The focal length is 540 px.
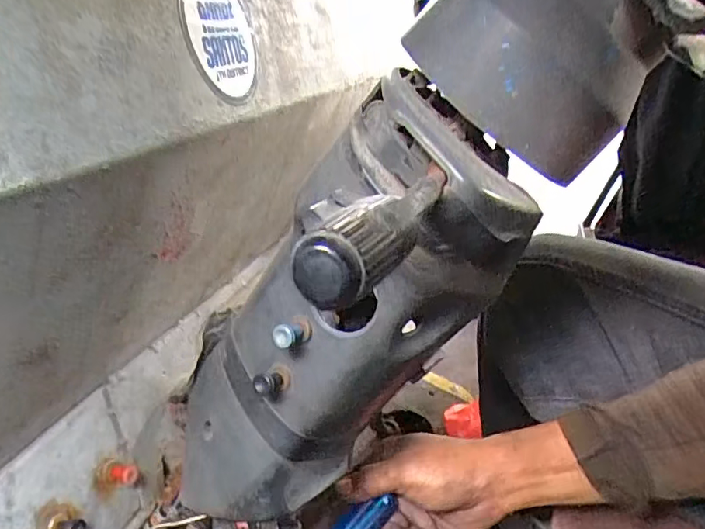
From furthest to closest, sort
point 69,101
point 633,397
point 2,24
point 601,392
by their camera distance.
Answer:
point 601,392 > point 633,397 > point 69,101 > point 2,24

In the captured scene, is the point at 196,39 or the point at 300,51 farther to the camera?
the point at 300,51

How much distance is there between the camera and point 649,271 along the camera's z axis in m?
0.45

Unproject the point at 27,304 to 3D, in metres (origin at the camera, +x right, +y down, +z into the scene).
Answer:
(-0.140, 0.017, 0.234)

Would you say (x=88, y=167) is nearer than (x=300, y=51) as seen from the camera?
Yes

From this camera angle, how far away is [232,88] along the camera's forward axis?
0.34 metres

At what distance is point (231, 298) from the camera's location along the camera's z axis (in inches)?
20.27

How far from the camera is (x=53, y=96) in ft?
0.70

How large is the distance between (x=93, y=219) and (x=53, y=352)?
0.259ft

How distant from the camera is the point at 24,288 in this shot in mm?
226

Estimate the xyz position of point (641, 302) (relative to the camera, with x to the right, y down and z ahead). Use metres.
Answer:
(0.232, 0.030, 0.438)

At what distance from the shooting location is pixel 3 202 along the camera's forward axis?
193 millimetres

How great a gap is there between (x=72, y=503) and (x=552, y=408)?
1.198 feet

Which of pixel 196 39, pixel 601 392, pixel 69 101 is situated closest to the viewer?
pixel 69 101

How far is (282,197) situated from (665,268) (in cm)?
34.3

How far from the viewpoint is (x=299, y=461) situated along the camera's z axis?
1.023 ft

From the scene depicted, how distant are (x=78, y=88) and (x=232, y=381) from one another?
0.18 meters

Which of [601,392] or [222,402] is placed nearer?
[222,402]

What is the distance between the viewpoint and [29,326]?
24.5cm

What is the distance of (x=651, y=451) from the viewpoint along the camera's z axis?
0.37 m

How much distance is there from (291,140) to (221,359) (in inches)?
8.30

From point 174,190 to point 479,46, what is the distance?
0.591 feet

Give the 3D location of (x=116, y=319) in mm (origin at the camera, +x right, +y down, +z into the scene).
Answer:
(-143, 34, 328)
